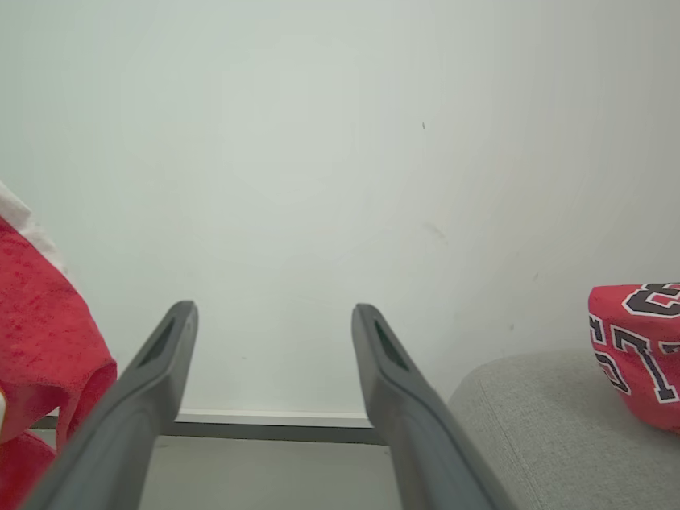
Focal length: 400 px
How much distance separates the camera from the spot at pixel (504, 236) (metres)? about 0.666 metres
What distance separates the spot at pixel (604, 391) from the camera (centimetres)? about 38.0 centimetres
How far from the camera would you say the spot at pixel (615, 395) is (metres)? about 0.371 metres
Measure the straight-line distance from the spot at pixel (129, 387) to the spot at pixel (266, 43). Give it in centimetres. about 63.5 centimetres
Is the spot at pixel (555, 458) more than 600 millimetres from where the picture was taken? no
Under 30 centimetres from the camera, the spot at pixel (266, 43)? no
